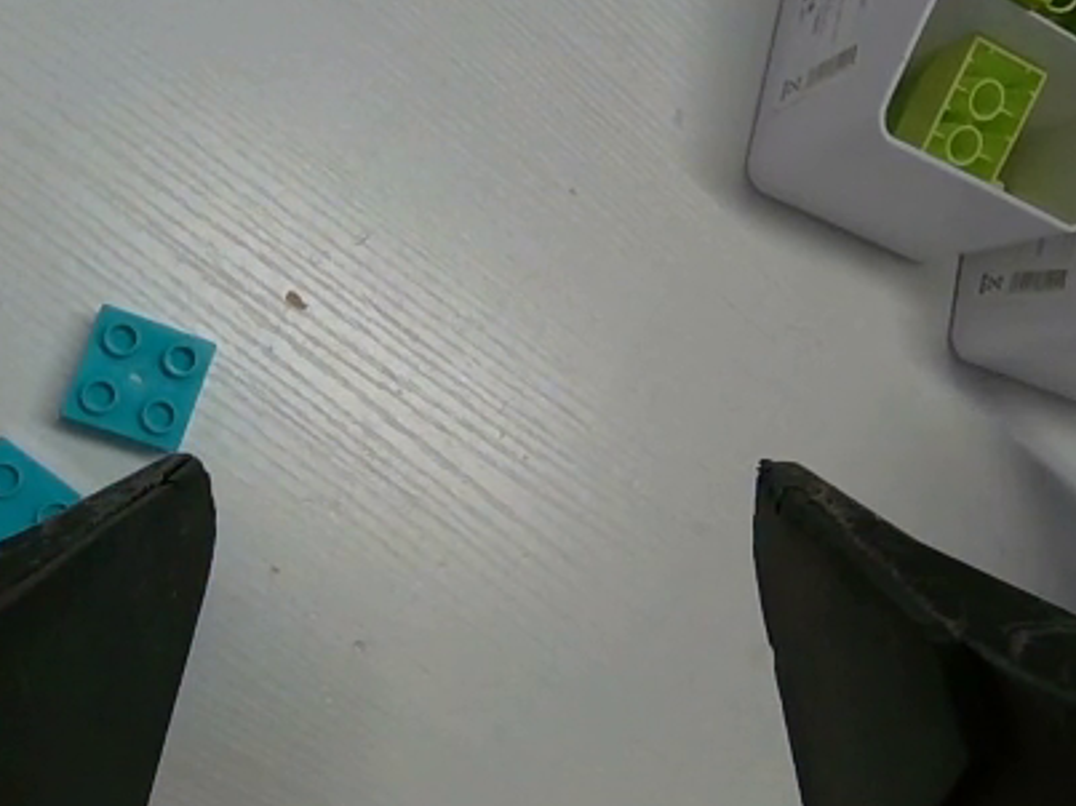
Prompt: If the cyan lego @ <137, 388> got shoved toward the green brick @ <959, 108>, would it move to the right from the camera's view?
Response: yes

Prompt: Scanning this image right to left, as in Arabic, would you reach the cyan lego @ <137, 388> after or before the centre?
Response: after

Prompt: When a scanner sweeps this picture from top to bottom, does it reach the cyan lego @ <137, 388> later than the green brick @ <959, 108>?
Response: yes

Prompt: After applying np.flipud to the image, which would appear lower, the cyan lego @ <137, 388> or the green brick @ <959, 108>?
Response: the green brick

